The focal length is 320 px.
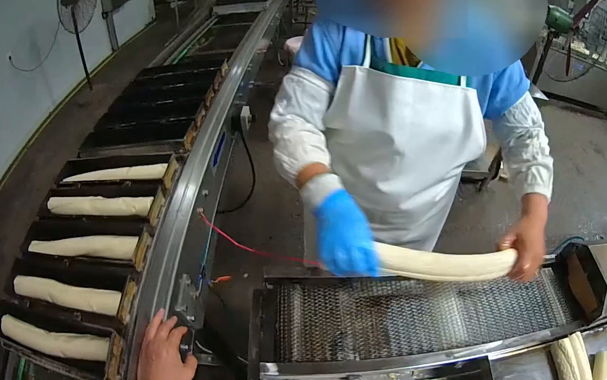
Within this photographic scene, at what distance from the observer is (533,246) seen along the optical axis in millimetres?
434

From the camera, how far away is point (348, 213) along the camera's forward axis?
1.616 feet

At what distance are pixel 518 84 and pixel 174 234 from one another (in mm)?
776

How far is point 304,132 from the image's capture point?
0.579 meters

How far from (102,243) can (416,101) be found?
64.6 centimetres

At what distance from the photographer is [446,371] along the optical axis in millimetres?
631

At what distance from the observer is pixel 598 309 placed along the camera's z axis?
45.6 cm

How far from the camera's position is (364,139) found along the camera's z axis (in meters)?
0.589

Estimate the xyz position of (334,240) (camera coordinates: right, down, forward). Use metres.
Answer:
(0.045, 0.074, 0.466)

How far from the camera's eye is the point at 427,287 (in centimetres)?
60.6

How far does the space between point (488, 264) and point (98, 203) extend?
31.66 inches

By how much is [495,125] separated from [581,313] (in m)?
0.505

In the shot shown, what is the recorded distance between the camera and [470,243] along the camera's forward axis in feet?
5.303

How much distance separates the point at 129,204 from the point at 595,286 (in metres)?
1.068

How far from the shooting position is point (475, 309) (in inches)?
22.17

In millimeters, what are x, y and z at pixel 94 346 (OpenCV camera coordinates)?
(-360, 249, 409)

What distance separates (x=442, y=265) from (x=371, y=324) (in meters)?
0.188

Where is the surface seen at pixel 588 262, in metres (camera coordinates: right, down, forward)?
(0.651, 0.164, 0.513)
